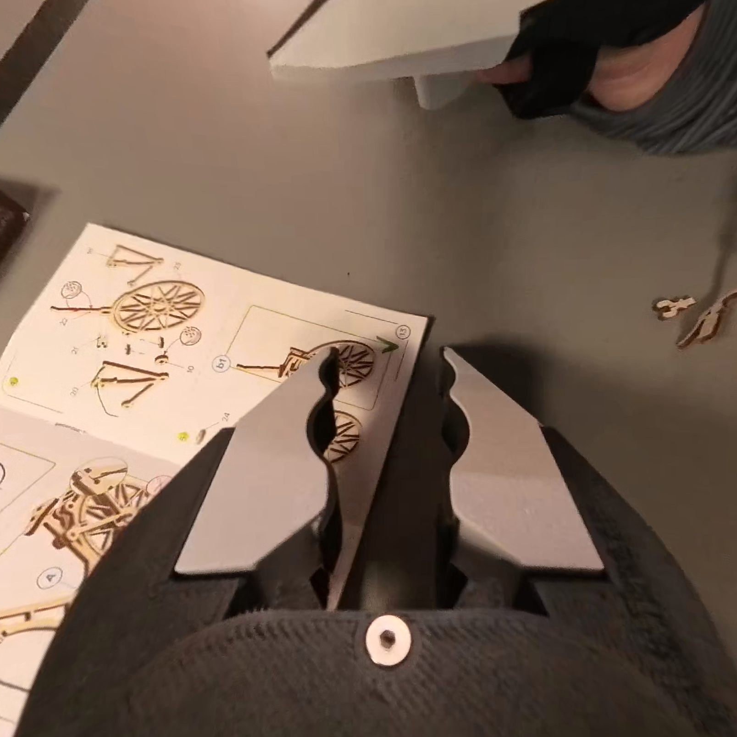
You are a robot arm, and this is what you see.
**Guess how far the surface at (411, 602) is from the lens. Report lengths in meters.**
0.124 m or so.

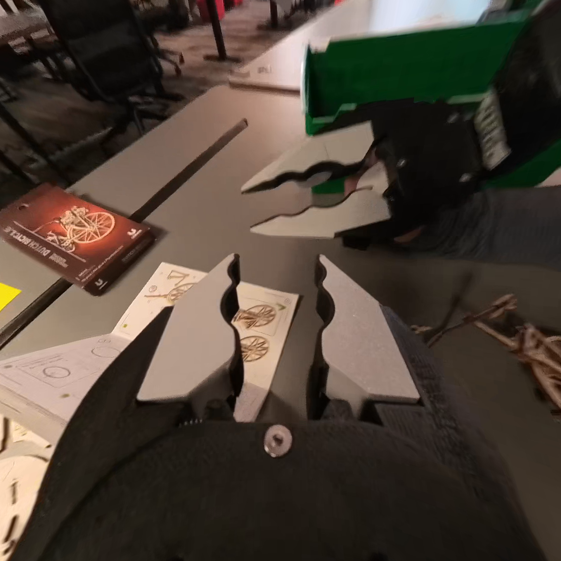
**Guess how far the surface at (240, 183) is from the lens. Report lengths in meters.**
0.336 m or so.

